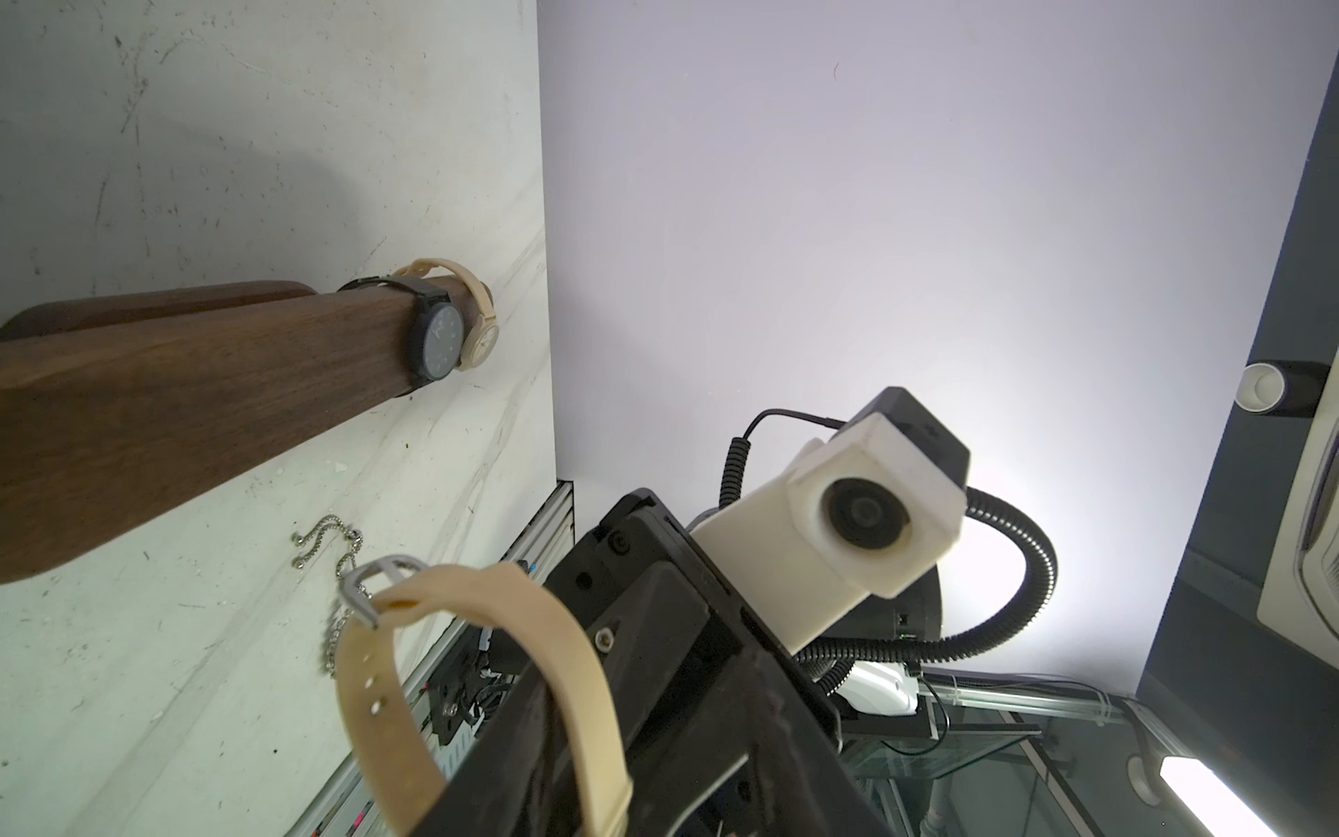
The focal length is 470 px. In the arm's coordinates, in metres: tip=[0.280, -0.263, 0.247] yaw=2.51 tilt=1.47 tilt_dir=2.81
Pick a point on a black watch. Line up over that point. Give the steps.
Black watch: at (434, 340)
Going straight down, the gripper lands at: (367, 656)
Error right in the image ≈ 0.149 m
Error up in the image ≈ 0.061 m
Image right, in the arm's axes = (cos(yaw), sin(yaw)) = (cos(2.51), sin(2.51)) = (-0.807, 0.590)
Image up, in the arm's axes = (-sin(yaw), cos(yaw)) = (-0.590, -0.807)
Move = error right * image right + error up * image up = 0.149 * (-0.807, 0.590) + 0.061 * (-0.590, -0.807) = (-0.156, 0.039) m
Goal = tip + move = (0.280, -0.263) + (-0.156, 0.039) = (0.124, -0.224) m
Length of the move = sqrt((-0.156)^2 + 0.039^2) = 0.161 m
Lined up before moving (within 0.02 m)? 0.161 >= 0.02, so no
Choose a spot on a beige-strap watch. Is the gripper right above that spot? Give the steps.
Beige-strap watch: at (367, 717)
Going straight down, the gripper lands at: (367, 656)
Error right in the image ≈ -0.003 m
Error up in the image ≈ -0.012 m
Image right, in the arm's axes = (cos(yaw), sin(yaw)) = (cos(2.51), sin(2.51)) = (-0.807, 0.590)
Image up, in the arm's axes = (-sin(yaw), cos(yaw)) = (-0.590, -0.807)
Move = error right * image right + error up * image up = -0.003 * (-0.807, 0.590) + (-0.012) * (-0.590, -0.807) = (0.010, 0.008) m
Goal = tip + move = (0.280, -0.263) + (0.010, 0.008) = (0.290, -0.255) m
Length of the move = sqrt(0.010^2 + 0.008^2) = 0.013 m
Lined up (within 0.02 m)? 0.013 < 0.02, so yes
